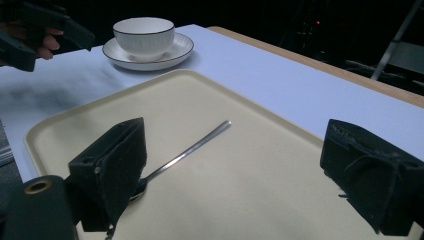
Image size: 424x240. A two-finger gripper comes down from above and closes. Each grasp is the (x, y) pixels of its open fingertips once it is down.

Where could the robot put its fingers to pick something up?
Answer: [[140, 80], [160, 89]]

